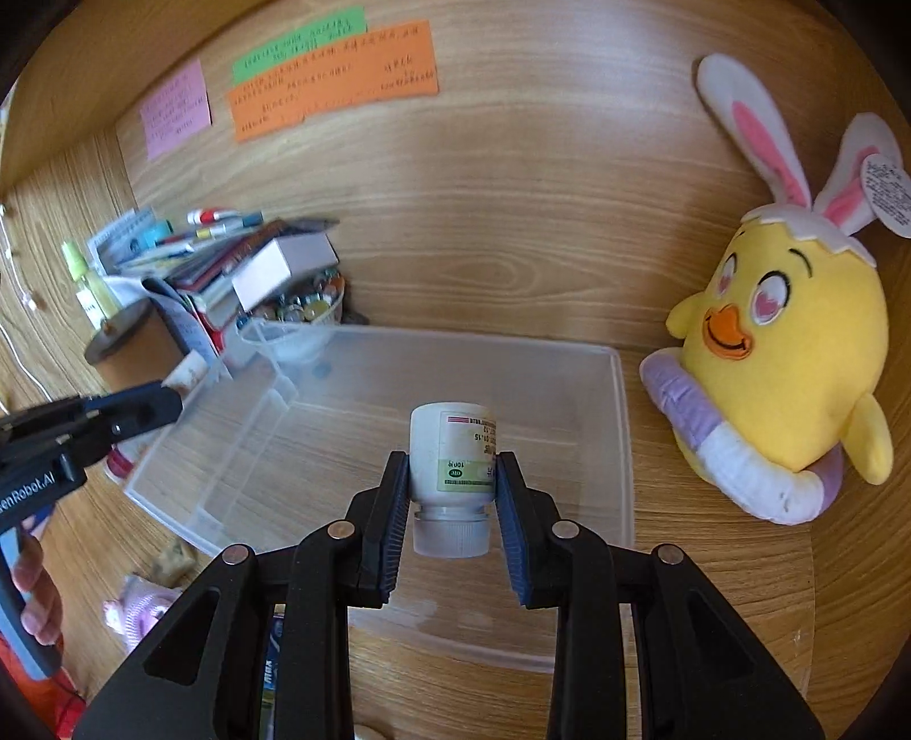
Please work out how wide the small white bottle at 454,438 is. Round it.
3 centimetres.

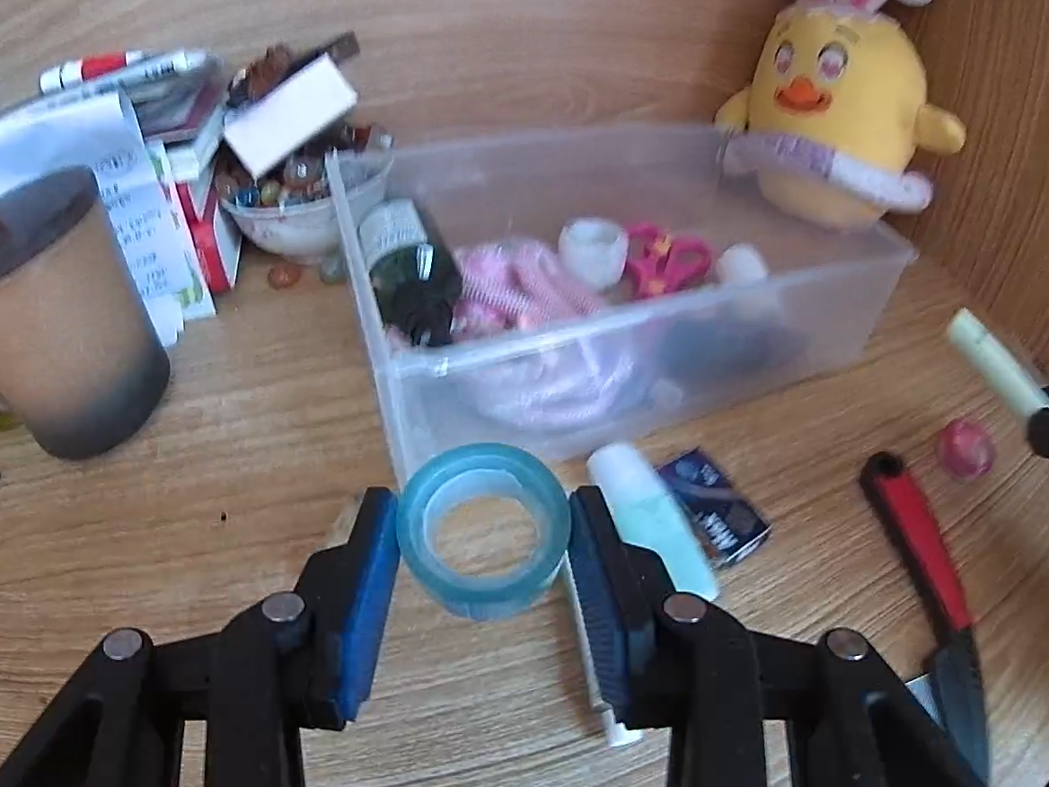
Please work out how wide the tape roll at 473,472 is. Round it.
4 centimetres.

